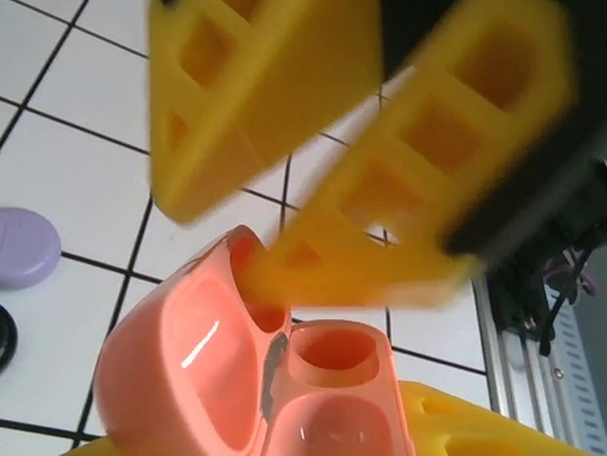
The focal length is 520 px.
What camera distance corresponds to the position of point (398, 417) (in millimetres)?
71

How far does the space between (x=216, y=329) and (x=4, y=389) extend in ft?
0.845

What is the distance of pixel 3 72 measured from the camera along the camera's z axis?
1.203ft

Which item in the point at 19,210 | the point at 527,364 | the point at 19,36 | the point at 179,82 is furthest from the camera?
the point at 527,364

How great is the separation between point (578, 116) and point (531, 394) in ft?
1.470

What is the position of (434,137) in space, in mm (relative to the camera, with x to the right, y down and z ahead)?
(18, -13, 73)

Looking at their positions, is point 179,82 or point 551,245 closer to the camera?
point 179,82

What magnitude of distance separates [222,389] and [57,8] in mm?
450

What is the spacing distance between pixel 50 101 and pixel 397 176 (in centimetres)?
36.6

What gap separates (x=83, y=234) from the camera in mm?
334

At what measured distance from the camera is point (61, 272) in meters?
0.315

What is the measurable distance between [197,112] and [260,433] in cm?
5.2

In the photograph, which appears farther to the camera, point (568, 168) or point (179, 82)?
point (179, 82)

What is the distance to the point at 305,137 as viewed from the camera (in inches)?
4.65

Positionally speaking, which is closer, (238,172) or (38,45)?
(238,172)

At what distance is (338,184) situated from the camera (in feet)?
0.249

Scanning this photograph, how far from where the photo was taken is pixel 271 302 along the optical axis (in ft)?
0.277

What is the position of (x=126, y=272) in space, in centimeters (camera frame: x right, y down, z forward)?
(-11.2, 2.8, 33.4)

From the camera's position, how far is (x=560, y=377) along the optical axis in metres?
0.473

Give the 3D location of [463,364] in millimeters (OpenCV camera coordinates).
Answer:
(133, 113, 428)

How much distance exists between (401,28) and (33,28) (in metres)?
0.378

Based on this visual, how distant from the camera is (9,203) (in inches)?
12.69

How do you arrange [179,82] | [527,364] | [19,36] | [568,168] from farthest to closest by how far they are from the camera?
[527,364], [19,36], [179,82], [568,168]
